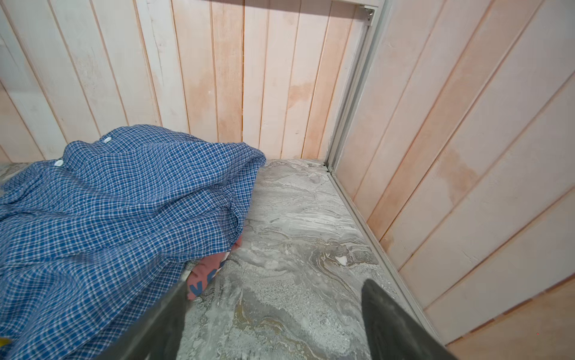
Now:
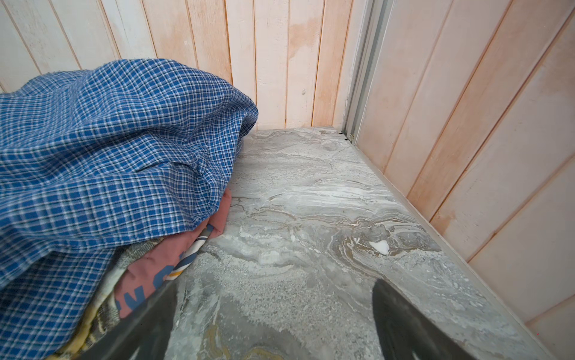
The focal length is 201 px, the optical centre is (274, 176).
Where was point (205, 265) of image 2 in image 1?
[230, 268]
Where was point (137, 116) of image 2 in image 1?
[204, 181]
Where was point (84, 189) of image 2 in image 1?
[185, 229]
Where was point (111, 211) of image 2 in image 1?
[196, 240]
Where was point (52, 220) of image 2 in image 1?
[174, 247]
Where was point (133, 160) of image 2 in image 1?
[199, 206]
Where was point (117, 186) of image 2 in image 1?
[198, 226]
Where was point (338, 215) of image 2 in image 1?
[317, 236]
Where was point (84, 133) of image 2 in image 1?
[177, 194]
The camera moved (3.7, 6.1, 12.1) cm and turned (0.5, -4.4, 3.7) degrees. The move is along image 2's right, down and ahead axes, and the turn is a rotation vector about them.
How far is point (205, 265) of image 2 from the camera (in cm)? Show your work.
In image 1: (230, 268)
Lens distortion: small, but non-square pixels can throw off triangulation
Depth ~ 21.6 cm
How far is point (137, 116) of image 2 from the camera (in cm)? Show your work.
In image 1: (204, 181)
Lens distortion: small
Corrected for the turn = (204, 181) rotated by (-0.5, 4.4, -3.7) degrees = (221, 187)
Parallax in x = 221 - 137 = 84 px
Pixels from centre = 221 - 274 = -53 px
Depth = (focal length * move right - pixels from centre * move ahead) / parallax = (201 * 3.7 - (-53) * 12.1) / 84 = (743.7 - (-641.3)) / 84 = 1385 / 84 = 16.5 cm
